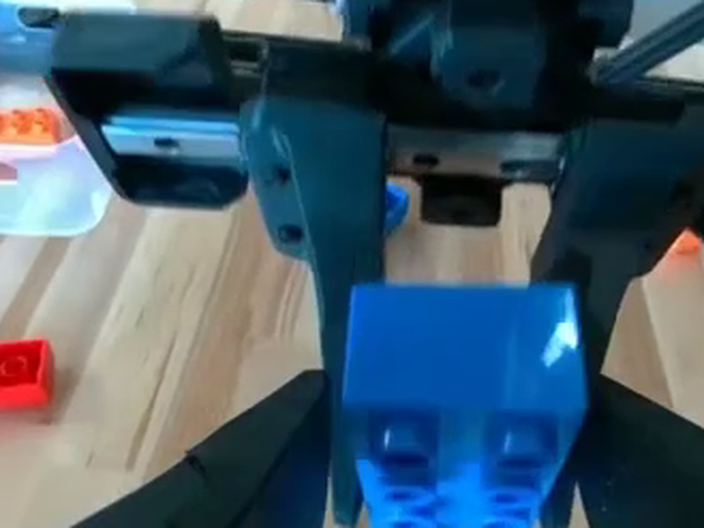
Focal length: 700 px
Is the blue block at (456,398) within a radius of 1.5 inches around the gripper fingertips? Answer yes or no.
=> Yes
